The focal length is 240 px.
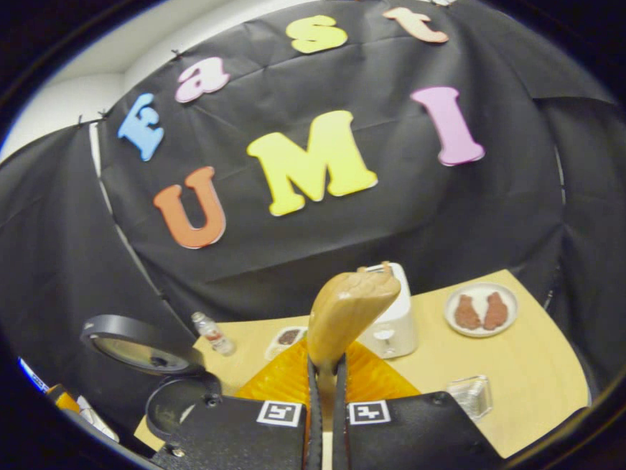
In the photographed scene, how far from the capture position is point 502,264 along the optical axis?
0.66 meters

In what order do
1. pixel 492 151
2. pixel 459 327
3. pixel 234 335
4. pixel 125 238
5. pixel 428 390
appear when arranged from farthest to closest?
pixel 125 238 > pixel 234 335 > pixel 492 151 > pixel 459 327 > pixel 428 390

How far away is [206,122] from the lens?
0.71 metres

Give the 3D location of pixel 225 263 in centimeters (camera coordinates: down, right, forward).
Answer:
(12.1, -33.9, 84.5)

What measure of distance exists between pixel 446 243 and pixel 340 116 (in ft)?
1.94

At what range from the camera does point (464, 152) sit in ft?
1.91

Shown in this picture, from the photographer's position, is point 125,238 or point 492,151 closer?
point 492,151

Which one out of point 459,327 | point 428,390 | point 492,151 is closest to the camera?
point 428,390

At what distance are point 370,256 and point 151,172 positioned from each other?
3.123ft

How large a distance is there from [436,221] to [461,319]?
0.37 m

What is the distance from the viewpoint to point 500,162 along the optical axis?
1.823 ft

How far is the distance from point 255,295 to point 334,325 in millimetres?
843

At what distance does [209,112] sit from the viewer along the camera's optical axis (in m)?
0.69

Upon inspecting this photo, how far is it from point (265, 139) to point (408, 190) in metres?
0.51

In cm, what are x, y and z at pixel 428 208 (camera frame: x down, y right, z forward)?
(-10.0, 36.8, 66.7)

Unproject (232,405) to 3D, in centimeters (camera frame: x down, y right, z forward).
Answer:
(7.0, -3.1, 5.8)

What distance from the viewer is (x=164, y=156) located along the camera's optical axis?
74.1cm

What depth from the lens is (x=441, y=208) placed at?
660 millimetres

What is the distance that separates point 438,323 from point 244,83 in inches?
42.64

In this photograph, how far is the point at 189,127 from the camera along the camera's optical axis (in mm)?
706

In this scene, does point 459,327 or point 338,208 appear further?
point 338,208

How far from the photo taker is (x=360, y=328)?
0.09m

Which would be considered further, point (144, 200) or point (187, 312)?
point (187, 312)
